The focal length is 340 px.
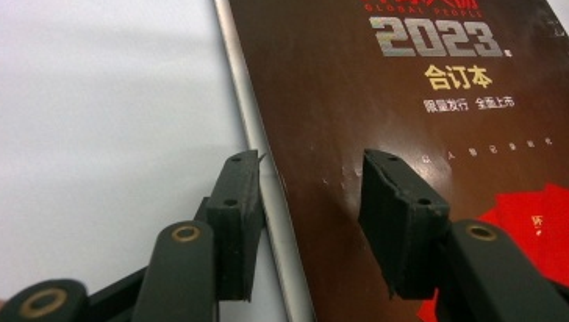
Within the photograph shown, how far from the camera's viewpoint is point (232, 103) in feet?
0.402

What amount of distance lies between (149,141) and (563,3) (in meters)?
0.278

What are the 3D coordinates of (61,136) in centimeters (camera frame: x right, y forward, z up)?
(-6.7, 10.1, 0.7)

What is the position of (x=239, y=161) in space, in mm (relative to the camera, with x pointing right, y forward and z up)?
(-12, 92, 0)

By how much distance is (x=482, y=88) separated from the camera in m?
0.163

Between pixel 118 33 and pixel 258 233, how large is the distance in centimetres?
8.9

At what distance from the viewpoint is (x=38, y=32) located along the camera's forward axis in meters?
0.111

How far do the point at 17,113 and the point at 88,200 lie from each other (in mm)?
35

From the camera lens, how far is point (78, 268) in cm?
9.0

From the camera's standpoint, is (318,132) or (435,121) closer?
(318,132)

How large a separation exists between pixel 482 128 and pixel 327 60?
7.7 cm

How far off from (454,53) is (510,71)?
0.035 meters

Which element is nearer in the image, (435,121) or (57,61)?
(57,61)

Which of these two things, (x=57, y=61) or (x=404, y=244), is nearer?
(x=404, y=244)

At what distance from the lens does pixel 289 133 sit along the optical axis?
0.120 m

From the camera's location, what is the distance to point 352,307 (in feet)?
0.343

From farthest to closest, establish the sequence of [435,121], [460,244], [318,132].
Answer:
[435,121], [318,132], [460,244]

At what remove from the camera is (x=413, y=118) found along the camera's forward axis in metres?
0.141

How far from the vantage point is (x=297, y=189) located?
0.371 ft

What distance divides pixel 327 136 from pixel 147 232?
68 millimetres

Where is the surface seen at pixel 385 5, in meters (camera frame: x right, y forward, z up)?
(0.049, 0.164, 0.076)

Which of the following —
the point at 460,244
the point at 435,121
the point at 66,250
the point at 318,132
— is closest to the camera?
the point at 460,244

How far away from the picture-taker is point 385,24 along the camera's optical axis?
0.520ft
